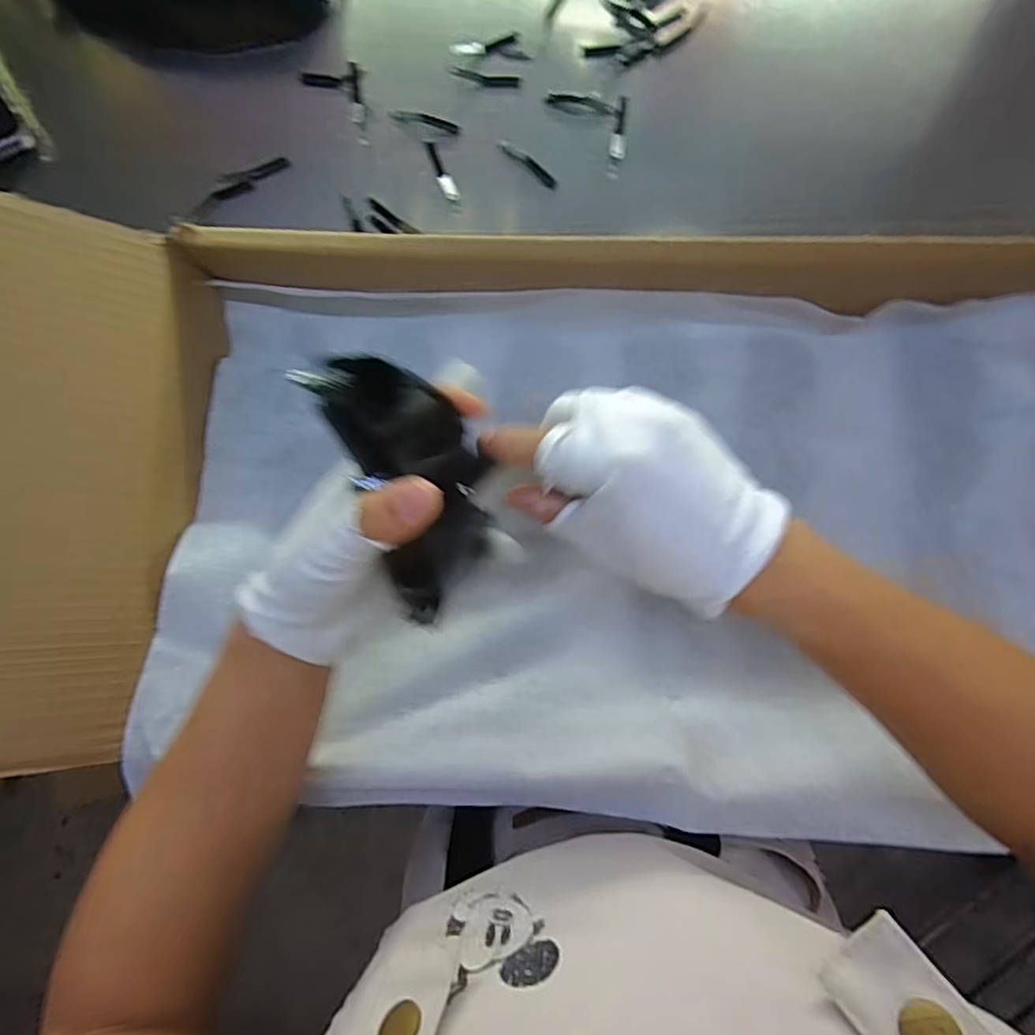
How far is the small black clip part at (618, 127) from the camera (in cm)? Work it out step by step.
Opposite edges: (620, 96), (616, 165)
Physical size ≈ 4.9 cm
Apparent size = √((620 − 616)² + (165 − 96)²) = 69 px
Focal length ≈ 600 px
Distance from the camera = focal length × physical size / apparent size = 600 × 4.9 / 69 = 42.6 cm
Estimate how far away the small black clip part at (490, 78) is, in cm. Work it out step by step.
Opposite edges: (452, 74), (520, 84)
Physical size ≈ 5.1 cm
Apparent size = √((520 − 452)² + (84 − 74)²) = 69 px
Distance from the camera = focal length × physical size / apparent size = 600 × 5.1 / 69 = 44.3 cm
